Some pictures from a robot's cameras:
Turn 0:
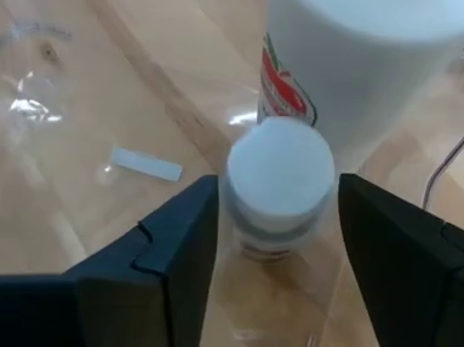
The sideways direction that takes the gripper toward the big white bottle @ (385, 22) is right.
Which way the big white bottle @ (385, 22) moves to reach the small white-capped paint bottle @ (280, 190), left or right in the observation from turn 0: left.
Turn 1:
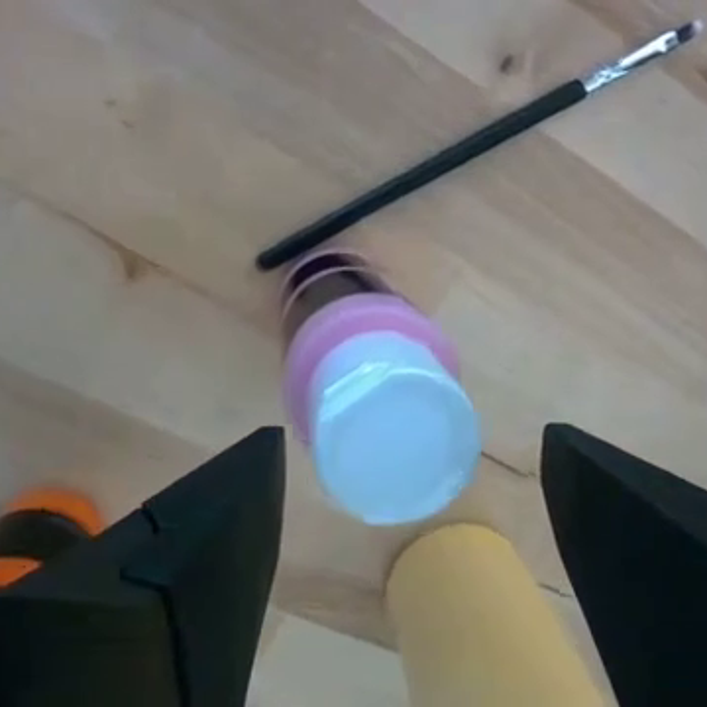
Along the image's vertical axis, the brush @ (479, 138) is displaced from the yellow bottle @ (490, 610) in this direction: up.
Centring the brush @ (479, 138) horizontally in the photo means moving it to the left.
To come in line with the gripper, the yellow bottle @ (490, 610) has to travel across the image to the left.
